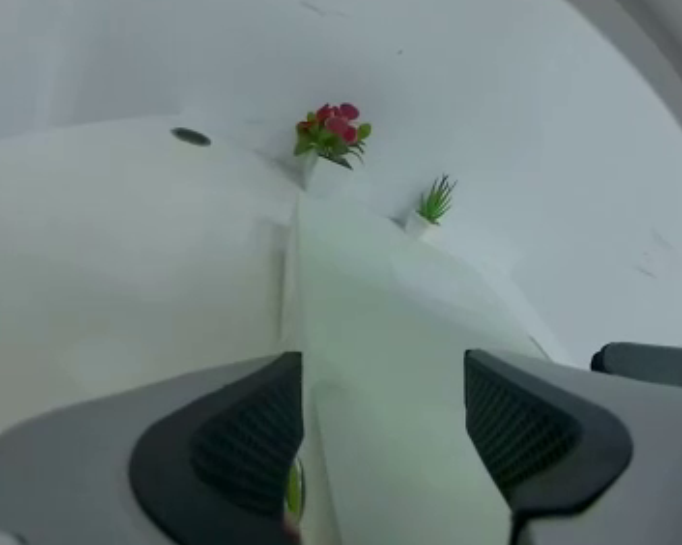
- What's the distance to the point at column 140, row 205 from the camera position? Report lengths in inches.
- I'd say 11.1 inches.
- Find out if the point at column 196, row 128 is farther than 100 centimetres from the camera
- Nope
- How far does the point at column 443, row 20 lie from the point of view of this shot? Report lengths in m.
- Somewhere near 0.362 metres.
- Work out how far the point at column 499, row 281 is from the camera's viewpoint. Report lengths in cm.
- Around 57.3 centimetres.
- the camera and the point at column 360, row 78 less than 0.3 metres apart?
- Nope
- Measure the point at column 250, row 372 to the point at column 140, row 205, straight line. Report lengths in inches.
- It comes to 11.4 inches.
